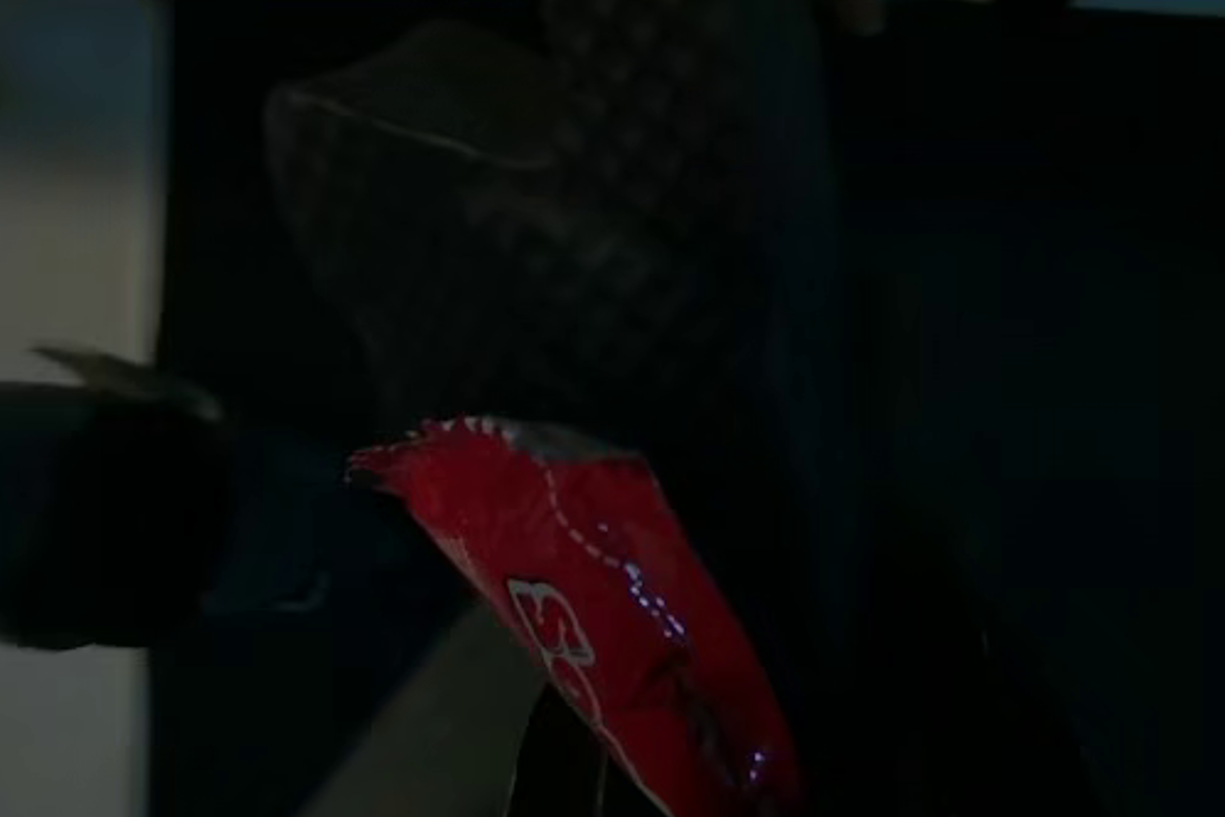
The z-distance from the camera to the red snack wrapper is six centimetres.
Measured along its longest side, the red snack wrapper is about three centimetres.
